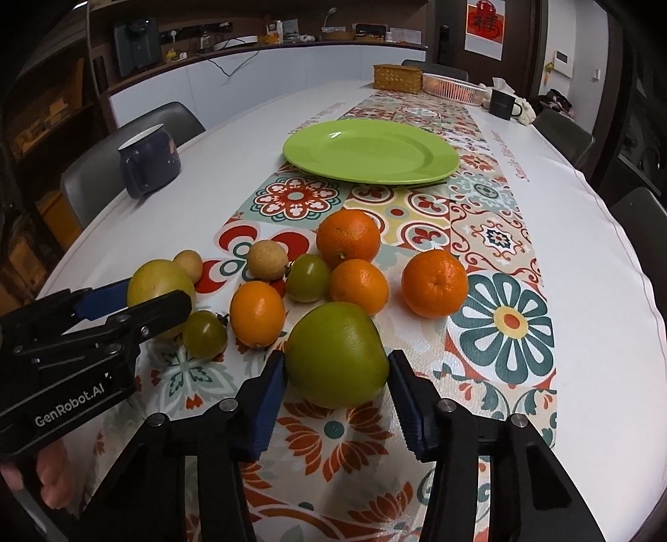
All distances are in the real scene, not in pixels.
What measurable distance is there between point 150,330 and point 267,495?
0.323 ft

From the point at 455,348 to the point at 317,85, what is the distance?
103.8 centimetres

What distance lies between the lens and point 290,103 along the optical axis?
0.542m

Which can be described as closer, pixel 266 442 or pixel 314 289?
pixel 266 442

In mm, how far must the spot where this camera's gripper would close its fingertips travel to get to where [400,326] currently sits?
45

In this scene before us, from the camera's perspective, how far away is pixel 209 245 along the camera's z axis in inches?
7.93

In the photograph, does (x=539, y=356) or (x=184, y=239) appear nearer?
(x=539, y=356)

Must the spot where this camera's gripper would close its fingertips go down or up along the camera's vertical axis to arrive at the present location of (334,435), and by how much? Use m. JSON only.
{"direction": "down", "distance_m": 0.038}

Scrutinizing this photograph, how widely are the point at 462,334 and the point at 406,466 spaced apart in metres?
0.086

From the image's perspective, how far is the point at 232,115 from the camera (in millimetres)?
1030

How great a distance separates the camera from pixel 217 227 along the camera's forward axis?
0.217 m

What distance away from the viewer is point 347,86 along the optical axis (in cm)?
72.3

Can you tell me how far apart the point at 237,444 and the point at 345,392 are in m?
0.049

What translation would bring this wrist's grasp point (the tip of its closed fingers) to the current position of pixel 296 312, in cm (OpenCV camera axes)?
(-2.7, -2.1, 3.0)

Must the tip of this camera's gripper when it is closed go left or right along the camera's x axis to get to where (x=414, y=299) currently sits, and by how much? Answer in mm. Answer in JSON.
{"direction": "right", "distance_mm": 42}

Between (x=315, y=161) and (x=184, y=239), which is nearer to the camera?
(x=184, y=239)

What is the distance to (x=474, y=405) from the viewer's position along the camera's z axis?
0.118m

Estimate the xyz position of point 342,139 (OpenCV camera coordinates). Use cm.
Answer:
(0.7, -21.0, 32.3)

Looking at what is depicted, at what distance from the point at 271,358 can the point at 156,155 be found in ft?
1.084

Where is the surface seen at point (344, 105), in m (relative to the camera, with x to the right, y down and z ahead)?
(0.015, -0.431, 0.499)

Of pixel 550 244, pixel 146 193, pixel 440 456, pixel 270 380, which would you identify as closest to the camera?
pixel 440 456

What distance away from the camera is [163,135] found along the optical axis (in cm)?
24.5

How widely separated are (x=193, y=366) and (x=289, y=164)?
0.827 ft

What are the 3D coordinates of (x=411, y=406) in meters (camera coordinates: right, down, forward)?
(0.025, 0.041, 0.079)

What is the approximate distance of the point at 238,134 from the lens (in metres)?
0.393

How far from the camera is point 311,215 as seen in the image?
219mm

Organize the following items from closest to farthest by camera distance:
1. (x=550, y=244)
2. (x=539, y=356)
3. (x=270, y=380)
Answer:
(x=270, y=380) → (x=539, y=356) → (x=550, y=244)
